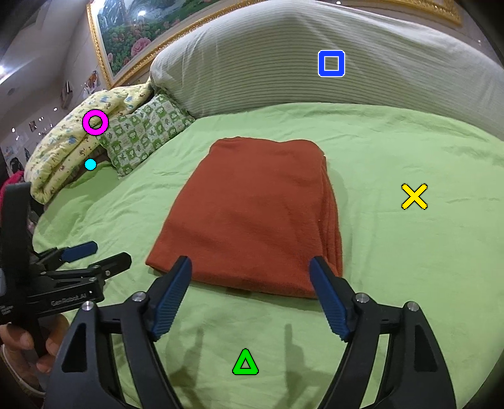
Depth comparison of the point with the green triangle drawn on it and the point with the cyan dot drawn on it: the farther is the point with the cyan dot drawn on it.
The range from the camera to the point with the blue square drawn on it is 36.5 cm.
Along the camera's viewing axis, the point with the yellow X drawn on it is 21.6 cm out.
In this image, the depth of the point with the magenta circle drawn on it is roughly 45.3 cm.
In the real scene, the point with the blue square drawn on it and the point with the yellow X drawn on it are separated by 38.8 cm, point to point.
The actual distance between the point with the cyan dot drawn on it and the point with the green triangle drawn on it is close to 71.5 cm.
